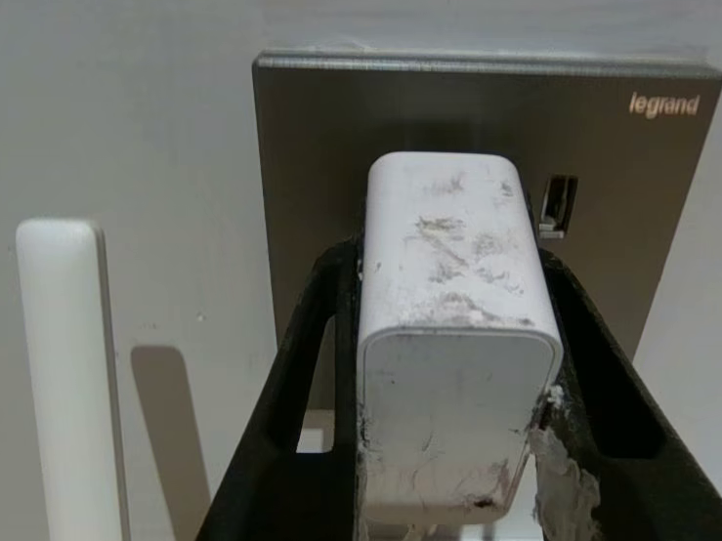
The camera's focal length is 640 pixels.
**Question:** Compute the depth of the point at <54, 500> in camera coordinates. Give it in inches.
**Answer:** 4.6 inches from the camera.

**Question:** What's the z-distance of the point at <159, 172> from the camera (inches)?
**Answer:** The point at <159, 172> sits about 5.3 inches away.

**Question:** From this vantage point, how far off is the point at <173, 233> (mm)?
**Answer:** The camera is 142 millimeters from the point at <173, 233>.

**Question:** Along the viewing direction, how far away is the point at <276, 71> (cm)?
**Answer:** 11.4 centimeters or so.

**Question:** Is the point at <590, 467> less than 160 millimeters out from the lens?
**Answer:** Yep.

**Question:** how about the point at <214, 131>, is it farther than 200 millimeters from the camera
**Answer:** Nope.

